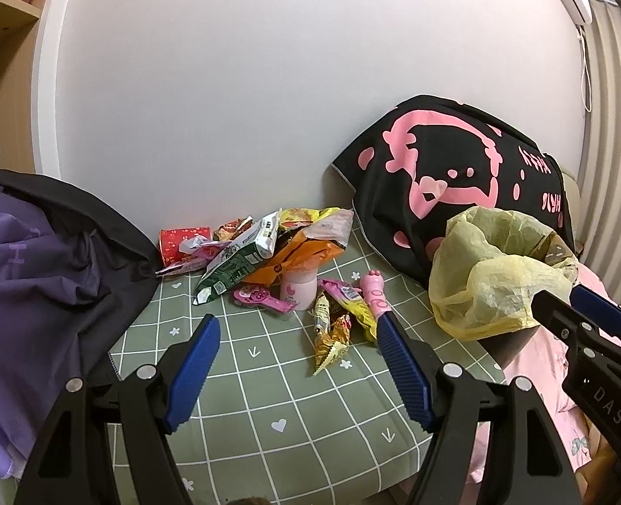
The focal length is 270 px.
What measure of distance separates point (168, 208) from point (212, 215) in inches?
3.07

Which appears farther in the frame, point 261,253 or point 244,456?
point 261,253

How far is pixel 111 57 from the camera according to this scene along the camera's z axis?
0.803 feet

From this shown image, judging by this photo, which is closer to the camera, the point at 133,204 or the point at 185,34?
the point at 185,34

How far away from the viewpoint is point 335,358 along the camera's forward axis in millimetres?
281

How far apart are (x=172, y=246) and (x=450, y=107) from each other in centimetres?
61.6

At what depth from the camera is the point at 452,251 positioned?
330 mm

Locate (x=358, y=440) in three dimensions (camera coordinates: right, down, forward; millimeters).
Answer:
(47, 174, 202)

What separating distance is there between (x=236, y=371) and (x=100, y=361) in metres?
0.17

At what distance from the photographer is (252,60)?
1.114ft

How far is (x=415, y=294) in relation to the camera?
0.41 meters

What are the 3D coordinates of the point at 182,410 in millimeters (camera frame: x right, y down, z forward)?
(-38, 49, 65)

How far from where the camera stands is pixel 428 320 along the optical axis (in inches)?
14.08

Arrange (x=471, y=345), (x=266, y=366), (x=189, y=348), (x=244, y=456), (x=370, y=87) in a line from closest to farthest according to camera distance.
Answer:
(x=189, y=348) < (x=244, y=456) < (x=266, y=366) < (x=471, y=345) < (x=370, y=87)

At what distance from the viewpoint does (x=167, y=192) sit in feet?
1.28

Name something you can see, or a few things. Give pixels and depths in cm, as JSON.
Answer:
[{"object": "yellow-lined bin", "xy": [493, 274], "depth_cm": 24.8}, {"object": "green checked sheet", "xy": [283, 392], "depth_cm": 24.6}]

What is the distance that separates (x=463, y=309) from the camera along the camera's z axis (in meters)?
0.28

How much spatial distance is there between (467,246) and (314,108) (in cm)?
32.7
